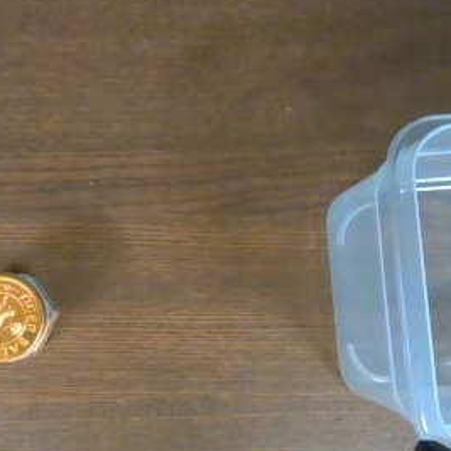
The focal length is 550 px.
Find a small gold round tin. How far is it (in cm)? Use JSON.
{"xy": [5, 311], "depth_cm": 23.9}
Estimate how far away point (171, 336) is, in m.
0.30
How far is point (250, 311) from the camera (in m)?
0.30
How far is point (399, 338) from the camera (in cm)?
21.1
